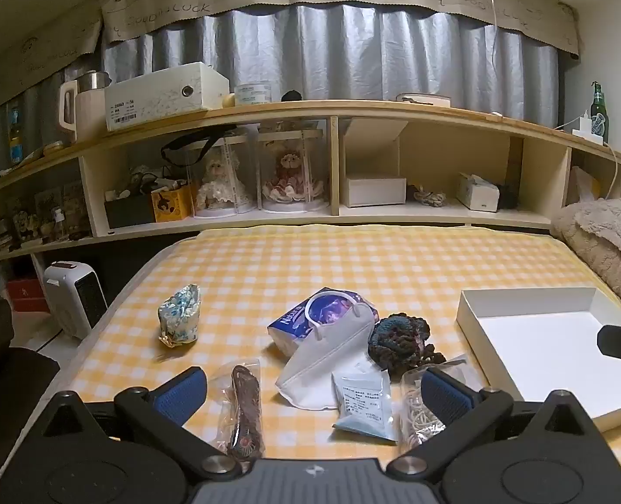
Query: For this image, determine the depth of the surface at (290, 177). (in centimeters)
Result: Roughly 86.0 centimeters.
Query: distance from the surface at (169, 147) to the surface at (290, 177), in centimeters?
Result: Roughly 34.2 centimeters.
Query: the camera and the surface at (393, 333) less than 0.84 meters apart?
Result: Yes.
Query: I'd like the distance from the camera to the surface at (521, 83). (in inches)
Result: Roughly 35.2 inches.
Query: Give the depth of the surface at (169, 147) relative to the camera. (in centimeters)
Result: Roughly 78.7 centimeters.
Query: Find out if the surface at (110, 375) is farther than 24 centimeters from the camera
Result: Yes.
